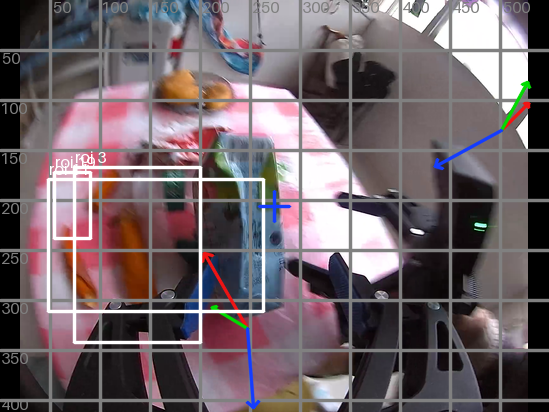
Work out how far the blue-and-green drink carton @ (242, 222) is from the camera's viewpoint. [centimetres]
11 cm
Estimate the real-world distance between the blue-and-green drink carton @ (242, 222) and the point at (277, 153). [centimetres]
21 cm
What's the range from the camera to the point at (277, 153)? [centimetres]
30 cm
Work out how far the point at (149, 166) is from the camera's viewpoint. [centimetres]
15 cm
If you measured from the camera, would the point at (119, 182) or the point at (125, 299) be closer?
the point at (125, 299)
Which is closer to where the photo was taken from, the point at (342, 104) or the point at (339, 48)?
the point at (339, 48)
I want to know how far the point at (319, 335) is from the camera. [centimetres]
17 cm
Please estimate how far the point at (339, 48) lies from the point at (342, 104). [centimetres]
43 cm
